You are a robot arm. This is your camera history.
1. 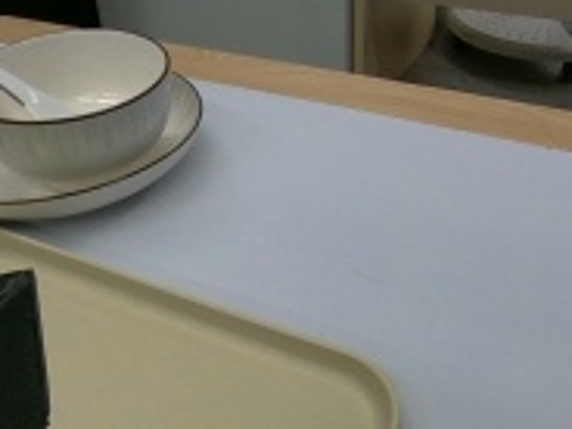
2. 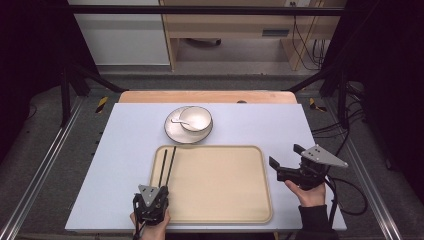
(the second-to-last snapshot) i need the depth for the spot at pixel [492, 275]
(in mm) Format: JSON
{"value_mm": 329}
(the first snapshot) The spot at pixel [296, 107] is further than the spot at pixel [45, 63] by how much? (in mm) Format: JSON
{"value_mm": 68}
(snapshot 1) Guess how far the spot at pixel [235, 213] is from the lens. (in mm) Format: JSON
{"value_mm": 381}
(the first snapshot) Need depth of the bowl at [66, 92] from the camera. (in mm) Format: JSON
{"value_mm": 418}
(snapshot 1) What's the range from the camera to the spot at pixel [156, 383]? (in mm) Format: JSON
{"value_mm": 279}
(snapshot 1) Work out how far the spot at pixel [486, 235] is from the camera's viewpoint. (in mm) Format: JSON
{"value_mm": 355}
